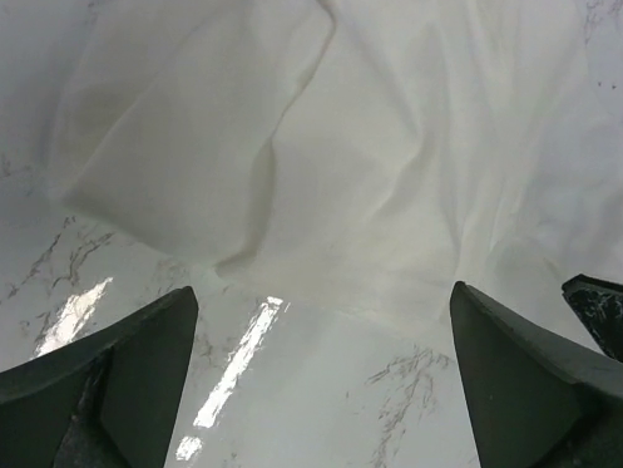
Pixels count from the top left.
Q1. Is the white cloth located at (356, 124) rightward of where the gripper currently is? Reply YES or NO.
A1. YES

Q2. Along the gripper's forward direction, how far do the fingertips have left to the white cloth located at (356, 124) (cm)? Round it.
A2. 9 cm

